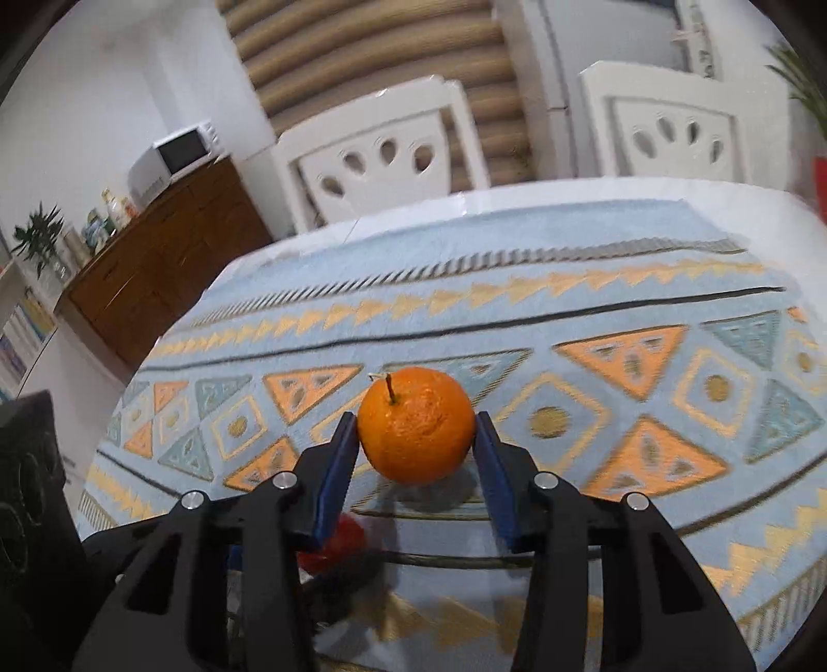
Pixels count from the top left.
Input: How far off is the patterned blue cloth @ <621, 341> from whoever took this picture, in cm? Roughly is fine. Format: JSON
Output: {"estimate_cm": 15}
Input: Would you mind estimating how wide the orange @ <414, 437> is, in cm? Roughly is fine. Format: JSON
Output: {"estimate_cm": 4}
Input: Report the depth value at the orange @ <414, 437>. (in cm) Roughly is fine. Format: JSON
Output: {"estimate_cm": 10}
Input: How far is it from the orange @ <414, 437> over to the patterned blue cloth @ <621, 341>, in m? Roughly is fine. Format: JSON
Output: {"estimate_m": 0.13}
